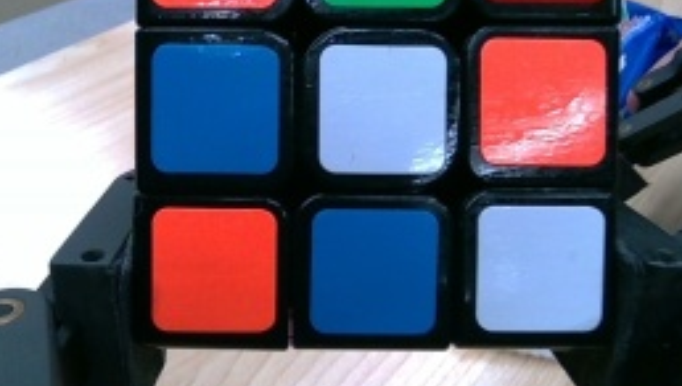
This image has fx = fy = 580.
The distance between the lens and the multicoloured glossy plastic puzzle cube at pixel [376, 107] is eight centimetres.
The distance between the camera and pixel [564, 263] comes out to eight centimetres.
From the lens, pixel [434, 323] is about eight centimetres away.
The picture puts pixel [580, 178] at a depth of eight centimetres.
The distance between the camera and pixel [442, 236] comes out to eight centimetres.
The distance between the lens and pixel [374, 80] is eight centimetres.
